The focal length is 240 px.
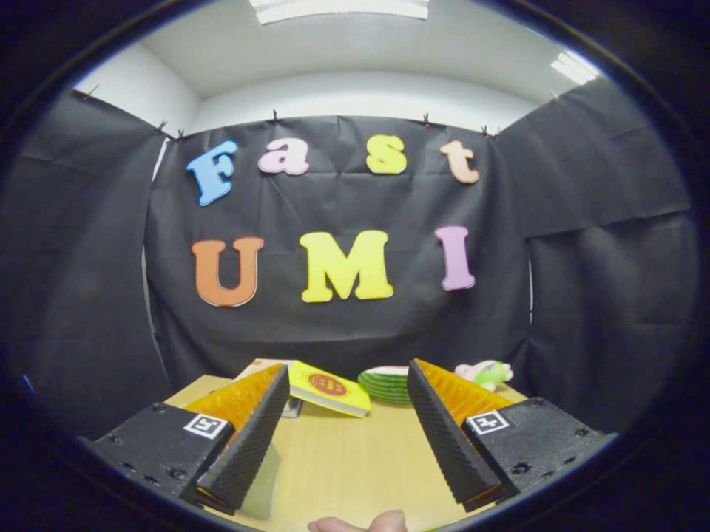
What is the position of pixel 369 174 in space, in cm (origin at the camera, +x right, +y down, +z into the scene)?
(6.4, -45.3, 97.2)

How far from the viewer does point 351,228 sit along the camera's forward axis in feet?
3.096

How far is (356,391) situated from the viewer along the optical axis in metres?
0.638

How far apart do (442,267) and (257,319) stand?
77.5cm

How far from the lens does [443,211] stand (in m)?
0.983

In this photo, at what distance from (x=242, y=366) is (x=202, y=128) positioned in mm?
1559

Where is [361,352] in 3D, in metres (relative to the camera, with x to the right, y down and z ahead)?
(0.026, 0.378, 0.877)

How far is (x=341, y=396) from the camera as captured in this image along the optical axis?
0.572m

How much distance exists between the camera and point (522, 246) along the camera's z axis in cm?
98.0

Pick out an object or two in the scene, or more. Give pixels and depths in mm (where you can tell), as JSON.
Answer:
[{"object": "tabletop", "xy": [345, 458]}, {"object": "yellow book", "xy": [330, 389], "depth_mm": 588}]

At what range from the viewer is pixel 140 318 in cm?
74.3

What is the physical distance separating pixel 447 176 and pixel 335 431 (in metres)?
1.178

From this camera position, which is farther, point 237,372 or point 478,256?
point 478,256

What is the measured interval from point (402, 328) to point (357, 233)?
46.2 centimetres

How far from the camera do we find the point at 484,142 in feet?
3.395

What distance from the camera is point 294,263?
0.910m

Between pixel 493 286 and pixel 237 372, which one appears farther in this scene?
pixel 493 286
